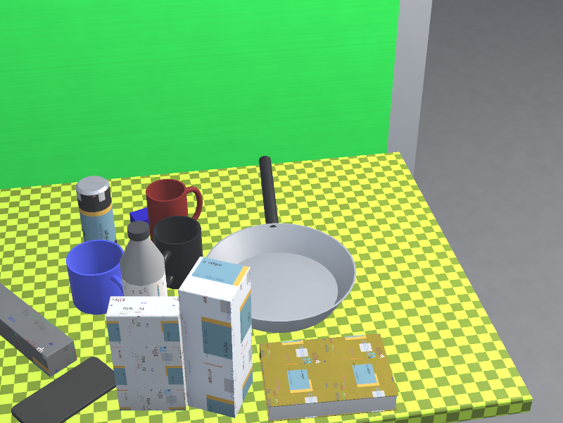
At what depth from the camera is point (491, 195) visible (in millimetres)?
2888

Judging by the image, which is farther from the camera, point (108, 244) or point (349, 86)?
point (349, 86)

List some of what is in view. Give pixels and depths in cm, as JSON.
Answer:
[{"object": "box", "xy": [147, 352], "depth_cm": 114.6}, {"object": "can", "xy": [96, 209], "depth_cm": 141.6}]

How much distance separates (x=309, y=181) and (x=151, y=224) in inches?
13.57

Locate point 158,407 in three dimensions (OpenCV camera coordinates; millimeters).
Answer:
(-166, 264, 1205)

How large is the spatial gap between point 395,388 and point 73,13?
879 mm

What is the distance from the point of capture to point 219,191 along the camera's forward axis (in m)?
1.639

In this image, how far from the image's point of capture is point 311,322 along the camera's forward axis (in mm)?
1323

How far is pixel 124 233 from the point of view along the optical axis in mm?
1534

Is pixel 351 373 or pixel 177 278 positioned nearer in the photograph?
pixel 351 373

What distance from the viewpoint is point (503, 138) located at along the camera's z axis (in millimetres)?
3180

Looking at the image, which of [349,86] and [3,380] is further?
[349,86]

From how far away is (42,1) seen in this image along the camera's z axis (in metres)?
1.566

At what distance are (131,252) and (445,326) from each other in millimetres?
485

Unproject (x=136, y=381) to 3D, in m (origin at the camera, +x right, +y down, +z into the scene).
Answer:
(-0.192, 0.224, 1.176)

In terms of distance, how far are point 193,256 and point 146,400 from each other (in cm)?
26.9

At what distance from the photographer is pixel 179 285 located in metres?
1.410

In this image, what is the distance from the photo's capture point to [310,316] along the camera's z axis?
4.261ft
